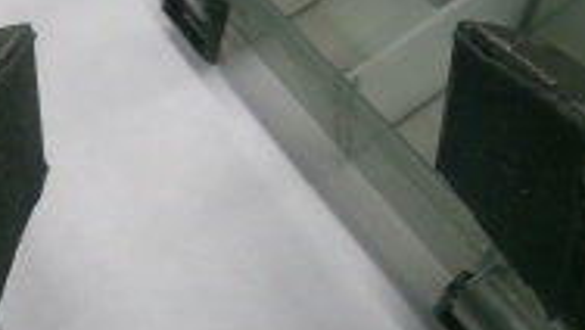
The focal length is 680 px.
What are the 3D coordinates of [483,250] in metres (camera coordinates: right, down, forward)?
(0.037, 0.017, 0.144)

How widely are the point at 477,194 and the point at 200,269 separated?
98mm

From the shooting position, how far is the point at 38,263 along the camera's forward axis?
184 mm

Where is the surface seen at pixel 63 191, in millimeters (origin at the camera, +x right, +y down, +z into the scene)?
(-67, 8, 193)

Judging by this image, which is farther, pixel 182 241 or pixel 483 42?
pixel 182 241

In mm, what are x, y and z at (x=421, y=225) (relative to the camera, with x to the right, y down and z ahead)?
(30, 14, 168)

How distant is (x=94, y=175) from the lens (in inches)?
7.64

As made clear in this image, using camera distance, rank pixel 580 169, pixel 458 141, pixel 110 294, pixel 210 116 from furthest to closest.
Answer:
pixel 210 116 > pixel 110 294 > pixel 458 141 > pixel 580 169

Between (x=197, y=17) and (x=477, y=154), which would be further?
(x=197, y=17)

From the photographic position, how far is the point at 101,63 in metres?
0.210

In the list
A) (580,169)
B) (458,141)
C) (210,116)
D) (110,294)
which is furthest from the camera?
(210,116)

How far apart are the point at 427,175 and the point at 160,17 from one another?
0.370ft

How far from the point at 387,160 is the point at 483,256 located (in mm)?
29

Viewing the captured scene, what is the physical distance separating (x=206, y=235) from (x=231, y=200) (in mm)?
12

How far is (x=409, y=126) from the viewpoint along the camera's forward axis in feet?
0.639

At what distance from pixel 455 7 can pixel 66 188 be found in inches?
4.60

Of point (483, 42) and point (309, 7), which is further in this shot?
point (309, 7)

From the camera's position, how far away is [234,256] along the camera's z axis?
18.3 cm

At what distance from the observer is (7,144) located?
84 millimetres

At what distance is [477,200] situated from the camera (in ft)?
0.332

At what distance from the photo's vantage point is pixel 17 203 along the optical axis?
0.088m

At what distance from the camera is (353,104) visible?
15.8 cm
